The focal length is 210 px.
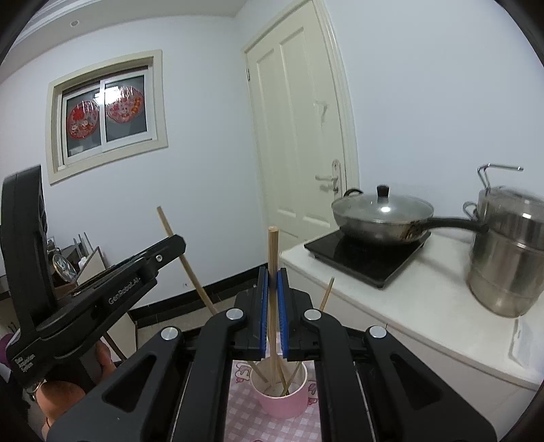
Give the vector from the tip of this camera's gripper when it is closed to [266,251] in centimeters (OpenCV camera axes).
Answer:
(-4.6, 23.9, 180.9)

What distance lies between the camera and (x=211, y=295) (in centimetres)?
172.3

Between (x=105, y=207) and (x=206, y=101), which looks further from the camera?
(x=206, y=101)

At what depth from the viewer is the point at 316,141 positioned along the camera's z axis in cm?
105.0

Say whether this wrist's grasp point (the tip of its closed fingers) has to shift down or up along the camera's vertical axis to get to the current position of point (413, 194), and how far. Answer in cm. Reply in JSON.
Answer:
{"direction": "up", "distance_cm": 14.1}

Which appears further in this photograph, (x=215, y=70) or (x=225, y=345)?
(x=215, y=70)

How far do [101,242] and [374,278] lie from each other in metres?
1.686

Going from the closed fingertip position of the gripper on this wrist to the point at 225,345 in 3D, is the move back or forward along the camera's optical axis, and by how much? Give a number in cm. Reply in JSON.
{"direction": "back", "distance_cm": 6.7}

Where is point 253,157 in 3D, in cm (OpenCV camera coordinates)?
(-14.4, -53.0, 167.9)

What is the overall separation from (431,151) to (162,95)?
1680mm

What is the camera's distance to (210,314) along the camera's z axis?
59.22 inches

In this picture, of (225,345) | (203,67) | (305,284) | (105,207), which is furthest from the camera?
(203,67)

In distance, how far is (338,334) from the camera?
0.068 meters

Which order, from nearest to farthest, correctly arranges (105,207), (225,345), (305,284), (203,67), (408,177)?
1. (225,345)
2. (305,284)
3. (408,177)
4. (105,207)
5. (203,67)

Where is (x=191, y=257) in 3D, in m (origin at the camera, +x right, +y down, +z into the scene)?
(-0.636, 0.287, 1.599)

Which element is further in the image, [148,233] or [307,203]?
[148,233]

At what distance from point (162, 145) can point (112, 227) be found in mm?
717

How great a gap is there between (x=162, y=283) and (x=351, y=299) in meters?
1.561

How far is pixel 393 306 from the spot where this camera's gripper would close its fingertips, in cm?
37.6

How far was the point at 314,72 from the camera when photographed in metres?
0.881

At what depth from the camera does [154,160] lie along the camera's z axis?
1.310 metres

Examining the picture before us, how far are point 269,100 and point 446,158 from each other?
116.8 centimetres

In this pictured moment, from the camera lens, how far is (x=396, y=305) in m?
0.363

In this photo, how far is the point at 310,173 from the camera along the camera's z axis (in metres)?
1.169

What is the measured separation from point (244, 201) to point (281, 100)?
2.839 feet

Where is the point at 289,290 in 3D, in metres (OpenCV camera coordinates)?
(0.009, 0.033, 0.098)

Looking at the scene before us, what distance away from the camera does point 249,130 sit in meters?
1.609
